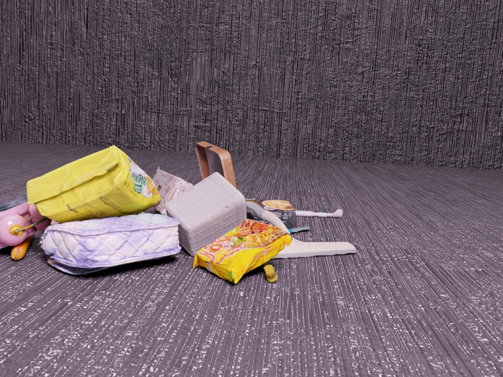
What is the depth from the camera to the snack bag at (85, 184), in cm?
83.3
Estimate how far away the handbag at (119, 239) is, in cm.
78.7
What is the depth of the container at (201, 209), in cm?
86.7
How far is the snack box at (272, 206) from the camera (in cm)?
114.0
